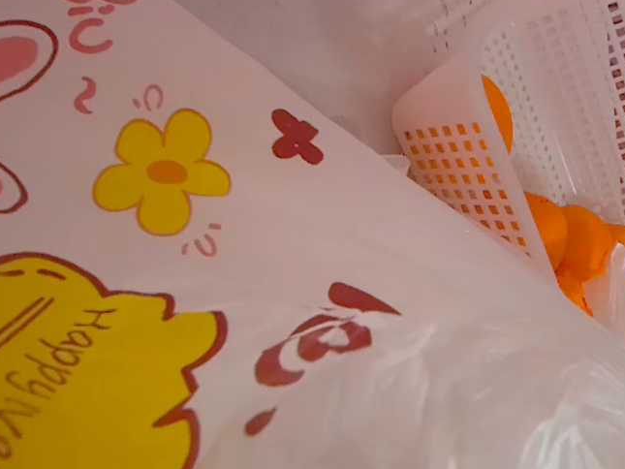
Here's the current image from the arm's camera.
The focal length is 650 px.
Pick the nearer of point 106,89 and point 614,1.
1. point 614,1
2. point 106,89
2
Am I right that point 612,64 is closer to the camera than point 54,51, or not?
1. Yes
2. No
2
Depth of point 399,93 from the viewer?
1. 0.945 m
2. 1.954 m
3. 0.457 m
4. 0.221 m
3
